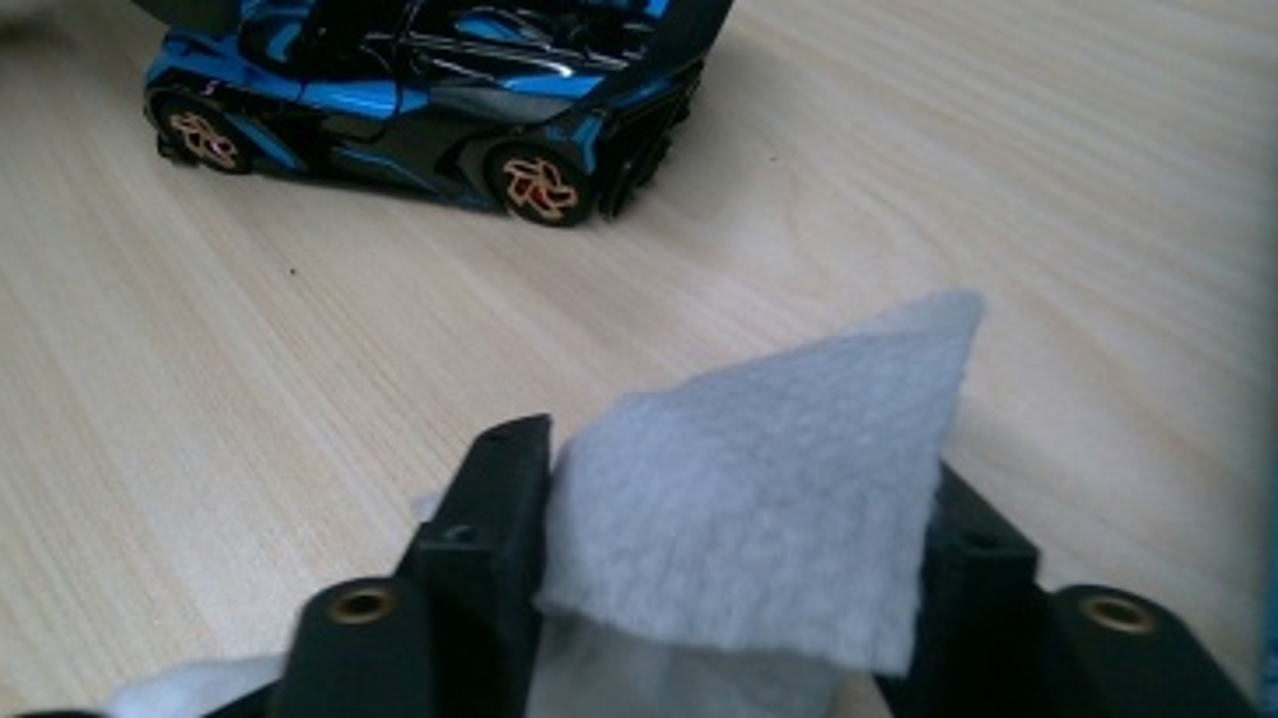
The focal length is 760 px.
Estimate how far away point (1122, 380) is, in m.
0.133
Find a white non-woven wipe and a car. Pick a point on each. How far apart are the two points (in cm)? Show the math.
White non-woven wipe: pixel (737, 516), depth ≈ 8.1 cm
Car: pixel (488, 103), depth ≈ 15.2 cm
Offset across the image ≈ 8.3 cm
Depth offset = 15.2 − 8.1 = 7.1 cm
Total distance = √(offset across the image² + depth offset²) = √(8.3² + 7.1²) = 10.9 cm
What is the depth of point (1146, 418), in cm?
12.9
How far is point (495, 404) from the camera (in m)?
0.147
